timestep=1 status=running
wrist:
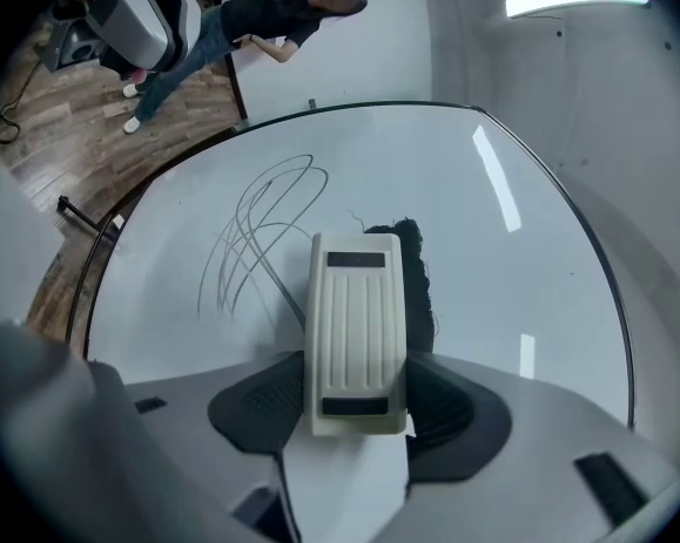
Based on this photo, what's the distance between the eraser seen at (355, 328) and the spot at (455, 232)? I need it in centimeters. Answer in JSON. {"answer_cm": 11.6}
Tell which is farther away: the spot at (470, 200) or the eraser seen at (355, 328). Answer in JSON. {"answer": "spot at (470, 200)"}
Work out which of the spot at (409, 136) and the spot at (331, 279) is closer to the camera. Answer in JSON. {"answer": "spot at (331, 279)"}
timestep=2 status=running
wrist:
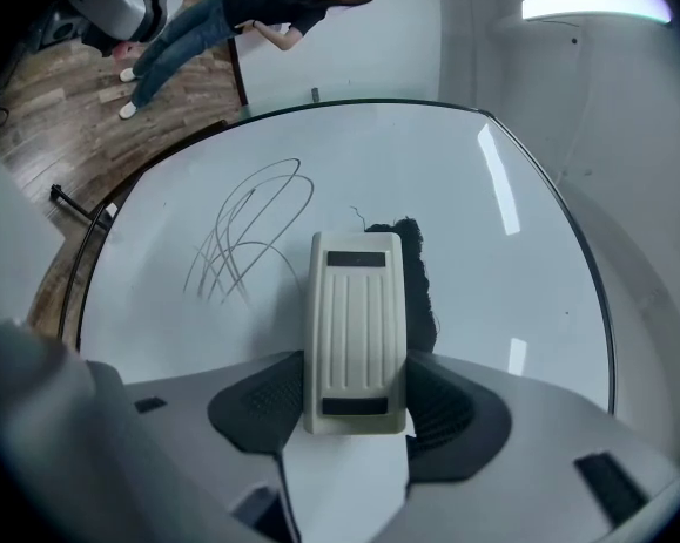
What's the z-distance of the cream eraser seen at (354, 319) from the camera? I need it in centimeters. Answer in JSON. {"answer_cm": 9.0}
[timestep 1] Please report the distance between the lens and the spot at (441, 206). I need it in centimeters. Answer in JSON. {"answer_cm": 14.3}
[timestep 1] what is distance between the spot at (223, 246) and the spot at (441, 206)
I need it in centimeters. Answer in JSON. {"answer_cm": 21.5}
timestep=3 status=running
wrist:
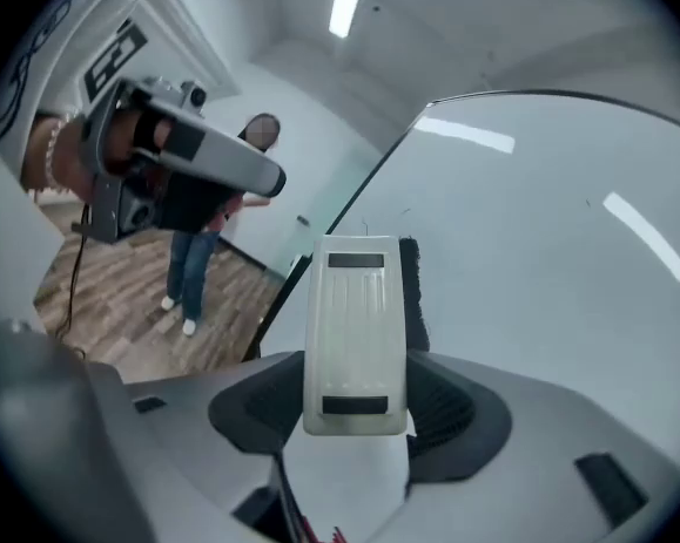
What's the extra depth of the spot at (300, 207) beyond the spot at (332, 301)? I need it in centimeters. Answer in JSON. {"answer_cm": 222.4}
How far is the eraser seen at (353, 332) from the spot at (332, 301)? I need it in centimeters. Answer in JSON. {"answer_cm": 1.9}
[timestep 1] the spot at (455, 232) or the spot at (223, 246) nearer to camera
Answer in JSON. {"answer": "spot at (455, 232)"}
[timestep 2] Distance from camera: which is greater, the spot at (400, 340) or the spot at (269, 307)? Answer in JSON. {"answer": "spot at (269, 307)"}
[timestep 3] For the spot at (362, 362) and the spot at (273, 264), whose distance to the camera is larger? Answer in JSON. {"answer": "spot at (273, 264)"}
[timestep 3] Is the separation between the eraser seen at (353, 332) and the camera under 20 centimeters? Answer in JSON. {"answer": true}
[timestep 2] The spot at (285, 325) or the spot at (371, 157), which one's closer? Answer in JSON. {"answer": "spot at (285, 325)"}
